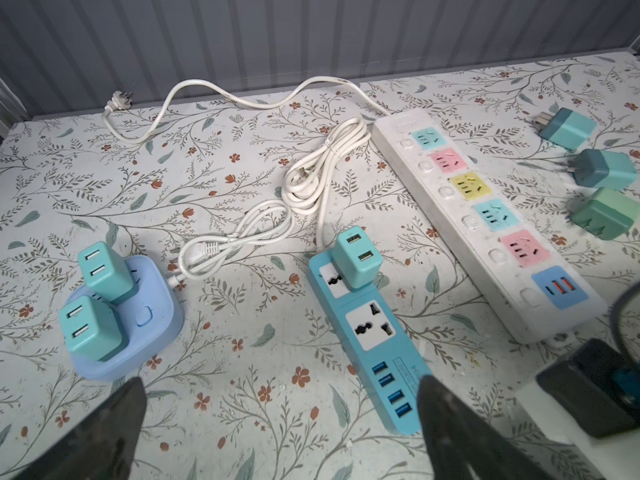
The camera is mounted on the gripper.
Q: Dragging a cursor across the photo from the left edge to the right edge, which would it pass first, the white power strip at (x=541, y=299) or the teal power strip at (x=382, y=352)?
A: the teal power strip
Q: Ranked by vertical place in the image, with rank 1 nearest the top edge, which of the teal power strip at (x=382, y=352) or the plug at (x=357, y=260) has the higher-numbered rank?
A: the teal power strip
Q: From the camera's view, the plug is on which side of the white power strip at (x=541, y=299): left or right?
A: left
